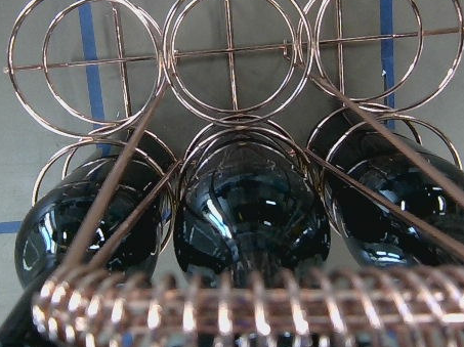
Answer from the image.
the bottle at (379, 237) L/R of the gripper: Right.
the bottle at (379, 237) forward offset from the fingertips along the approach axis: 8.1 cm.
